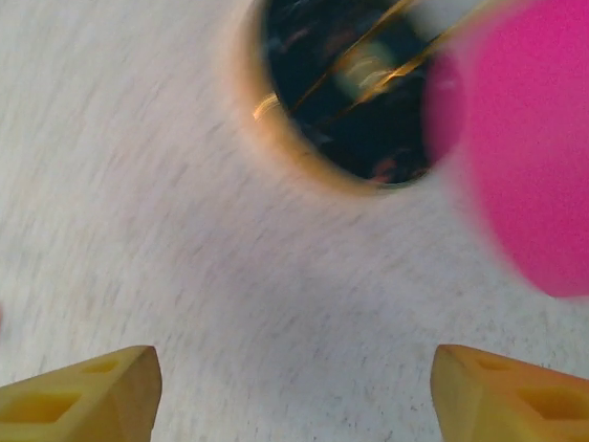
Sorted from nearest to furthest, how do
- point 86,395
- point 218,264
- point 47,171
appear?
point 86,395 → point 47,171 → point 218,264

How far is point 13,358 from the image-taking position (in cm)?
16.5

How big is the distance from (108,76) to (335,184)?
13.3 centimetres

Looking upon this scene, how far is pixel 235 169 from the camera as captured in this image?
0.22 metres

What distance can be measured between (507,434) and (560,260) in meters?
0.05

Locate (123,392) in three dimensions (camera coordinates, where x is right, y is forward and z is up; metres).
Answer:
(-0.032, 0.076, -0.032)

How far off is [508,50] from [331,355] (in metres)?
0.18

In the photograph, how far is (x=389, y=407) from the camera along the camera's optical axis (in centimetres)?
24.3

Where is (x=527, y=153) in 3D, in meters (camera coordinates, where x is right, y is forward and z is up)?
(0.051, 0.089, 0.015)

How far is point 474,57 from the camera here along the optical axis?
4.10 inches

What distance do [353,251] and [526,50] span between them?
167 millimetres

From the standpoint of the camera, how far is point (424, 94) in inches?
10.43

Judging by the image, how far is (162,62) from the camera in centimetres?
21.1

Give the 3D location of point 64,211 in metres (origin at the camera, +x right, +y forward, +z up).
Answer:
(-0.103, 0.181, 0.004)

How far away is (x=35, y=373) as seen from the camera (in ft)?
0.55

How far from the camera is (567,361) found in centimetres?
32.4

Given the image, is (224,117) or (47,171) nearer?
(47,171)

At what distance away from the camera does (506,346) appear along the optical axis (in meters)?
0.30

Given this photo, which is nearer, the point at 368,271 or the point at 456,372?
the point at 456,372

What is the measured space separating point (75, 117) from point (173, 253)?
3.08 inches

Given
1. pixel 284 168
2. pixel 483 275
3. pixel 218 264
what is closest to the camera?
pixel 218 264

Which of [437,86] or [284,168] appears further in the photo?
[437,86]
